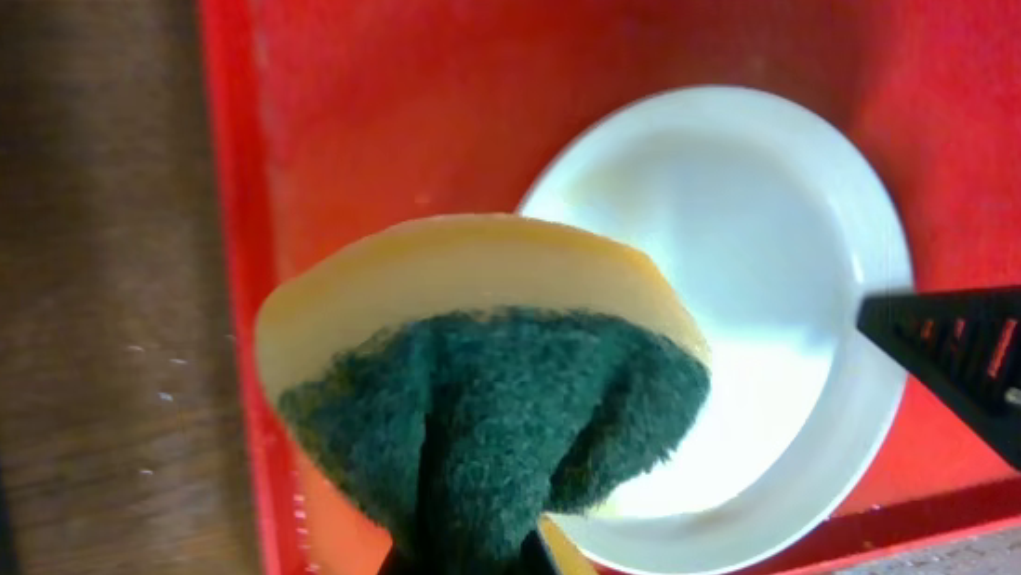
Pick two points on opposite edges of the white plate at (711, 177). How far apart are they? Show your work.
Real size ≈ 19.6 cm
Edge pixels: (697, 87), (754, 560)
Size in pixels = √((754 − 697)² + (560 − 87)²) = 476 px
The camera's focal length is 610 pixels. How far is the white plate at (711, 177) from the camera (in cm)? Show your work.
Distance = focal length × real size / size in pixels = 610 × 19.6 / 476 = 25.1 cm
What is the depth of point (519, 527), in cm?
6.9
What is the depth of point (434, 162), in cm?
21.3
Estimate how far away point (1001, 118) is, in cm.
27.6
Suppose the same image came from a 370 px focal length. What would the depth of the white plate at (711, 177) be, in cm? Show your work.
Distance = focal length × real size / size in pixels = 370 × 19.6 / 476 = 15.2 cm
